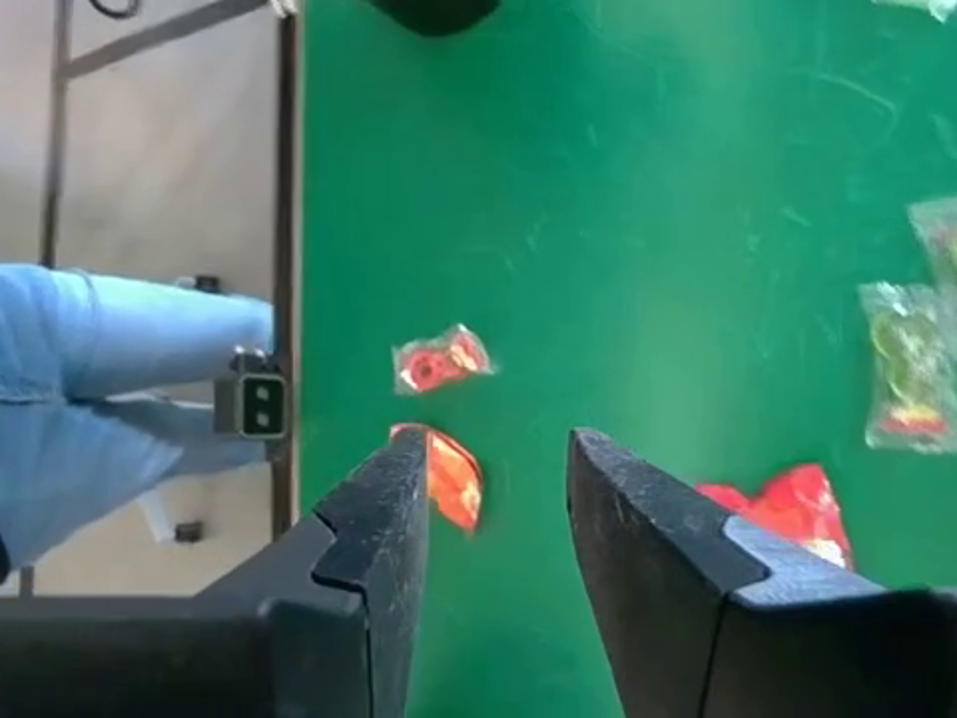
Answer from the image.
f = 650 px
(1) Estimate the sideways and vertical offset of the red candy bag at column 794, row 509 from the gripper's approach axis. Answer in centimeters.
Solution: 15.7 cm to the right, then 12.6 cm down
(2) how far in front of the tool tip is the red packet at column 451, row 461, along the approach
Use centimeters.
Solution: 25.4 cm
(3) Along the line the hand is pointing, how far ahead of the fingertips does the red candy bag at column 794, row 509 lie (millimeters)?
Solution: 173 mm
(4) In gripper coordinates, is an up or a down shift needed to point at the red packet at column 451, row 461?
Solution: down
